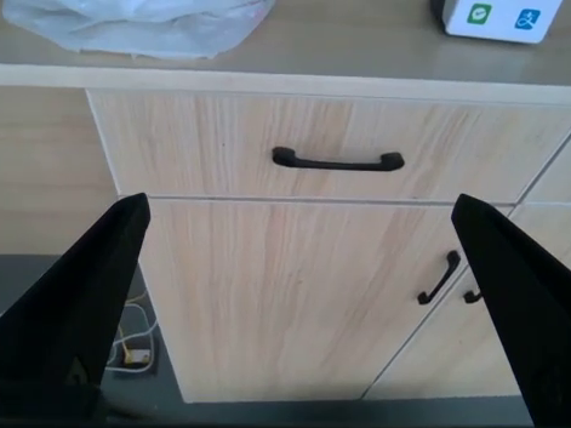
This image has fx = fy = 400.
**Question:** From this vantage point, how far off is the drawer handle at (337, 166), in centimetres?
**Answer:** ~38.8 centimetres

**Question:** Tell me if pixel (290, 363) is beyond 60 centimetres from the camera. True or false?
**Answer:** True

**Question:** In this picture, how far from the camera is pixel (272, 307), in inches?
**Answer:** ~24.9 inches

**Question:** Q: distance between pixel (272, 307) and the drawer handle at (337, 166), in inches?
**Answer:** ~12.5 inches

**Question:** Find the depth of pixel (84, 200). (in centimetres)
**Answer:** ~111.2 centimetres

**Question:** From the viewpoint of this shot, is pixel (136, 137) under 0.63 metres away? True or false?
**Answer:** True

